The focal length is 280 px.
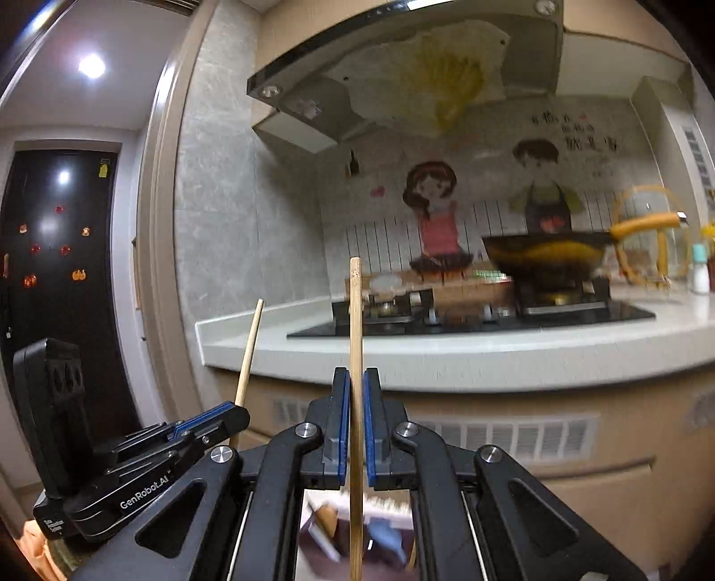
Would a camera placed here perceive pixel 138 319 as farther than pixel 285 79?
Yes

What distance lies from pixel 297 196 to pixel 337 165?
218mm

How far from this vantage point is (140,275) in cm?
54.2

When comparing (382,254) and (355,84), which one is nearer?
(355,84)

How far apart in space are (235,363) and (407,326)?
0.353 meters

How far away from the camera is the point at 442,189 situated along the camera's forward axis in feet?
2.707

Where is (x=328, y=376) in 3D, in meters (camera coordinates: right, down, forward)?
(-0.042, 0.110, 0.400)

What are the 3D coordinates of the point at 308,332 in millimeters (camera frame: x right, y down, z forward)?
(-106, 64, 596)

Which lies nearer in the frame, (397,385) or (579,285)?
(397,385)

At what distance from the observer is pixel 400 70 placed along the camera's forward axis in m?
0.520

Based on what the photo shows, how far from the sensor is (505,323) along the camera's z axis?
0.412 meters

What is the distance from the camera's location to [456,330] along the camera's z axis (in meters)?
0.411

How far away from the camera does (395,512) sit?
1.258ft

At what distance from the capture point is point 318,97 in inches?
26.16

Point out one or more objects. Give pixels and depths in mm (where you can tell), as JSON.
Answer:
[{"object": "dark door", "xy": [53, 267]}, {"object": "gas hob", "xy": [469, 317]}, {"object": "purple utensil holder", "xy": [339, 536], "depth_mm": 290}]

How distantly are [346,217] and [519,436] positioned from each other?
92.0 centimetres

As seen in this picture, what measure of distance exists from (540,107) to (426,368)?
0.946m

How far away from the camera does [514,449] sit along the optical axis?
0.293 m
